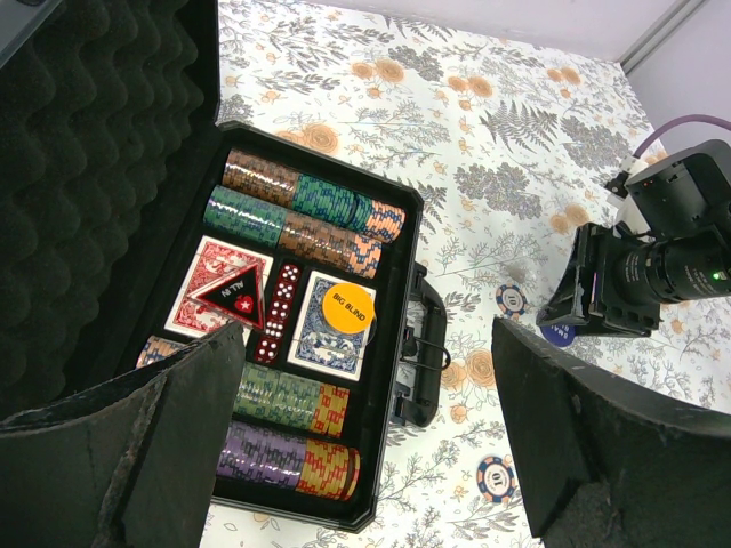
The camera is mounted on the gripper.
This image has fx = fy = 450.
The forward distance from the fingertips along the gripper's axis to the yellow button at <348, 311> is 0.153 meters.
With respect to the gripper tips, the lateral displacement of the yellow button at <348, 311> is 0.018 meters to the left.
